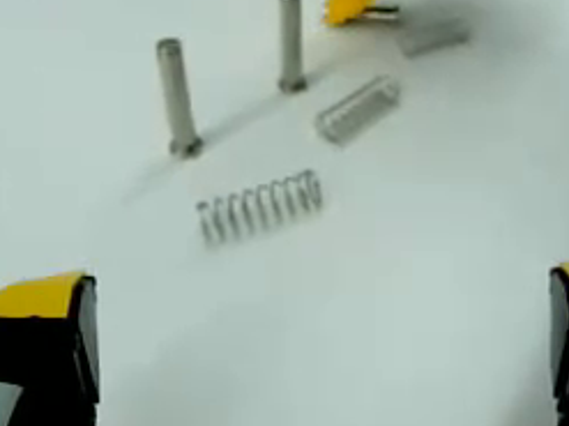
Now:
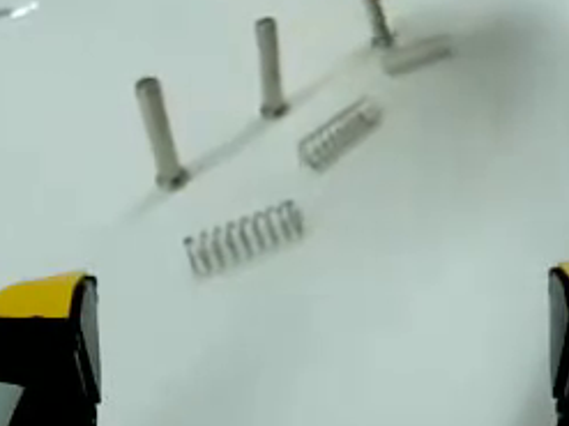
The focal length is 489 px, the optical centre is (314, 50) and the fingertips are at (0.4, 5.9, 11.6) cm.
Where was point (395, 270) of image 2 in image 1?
[411, 248]
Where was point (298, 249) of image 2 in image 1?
[312, 224]
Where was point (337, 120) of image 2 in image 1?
[356, 96]
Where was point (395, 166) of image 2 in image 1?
[410, 148]
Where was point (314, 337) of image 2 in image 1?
[328, 312]
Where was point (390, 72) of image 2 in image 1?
[408, 53]
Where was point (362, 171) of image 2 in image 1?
[378, 150]
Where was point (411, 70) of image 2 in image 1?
[428, 52]
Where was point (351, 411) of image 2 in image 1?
[363, 391]
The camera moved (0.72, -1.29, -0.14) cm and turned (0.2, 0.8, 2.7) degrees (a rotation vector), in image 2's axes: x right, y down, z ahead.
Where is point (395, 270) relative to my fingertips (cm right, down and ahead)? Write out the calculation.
Same point in image 1: (411, 248)
Lens distortion: too large to triangulate
Estimated depth ≈ 18.2 cm
Right of the camera ≈ 3.3 cm
Down from the camera ≈ 8.9 cm
Offset = (right, down, depth) - fingertips = (3.3, 8.9, 18.2) - (0.4, 5.9, 11.6) = (2.9, 3.0, 6.6) cm
Would the fingertips close on that exact spot? no
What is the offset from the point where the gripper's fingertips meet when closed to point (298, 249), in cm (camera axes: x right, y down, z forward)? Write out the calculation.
Same point in image 1: (312, 224)
Lens distortion: too large to triangulate
Estimated depth ≈ 19.5 cm
Right of the camera ≈ -0.7 cm
Down from the camera ≈ 8.5 cm
Offset = (right, down, depth) - fingertips = (-0.7, 8.5, 19.5) - (0.4, 5.9, 11.6) = (-1.1, 2.6, 7.9) cm
Would the fingertips close on that exact spot? no
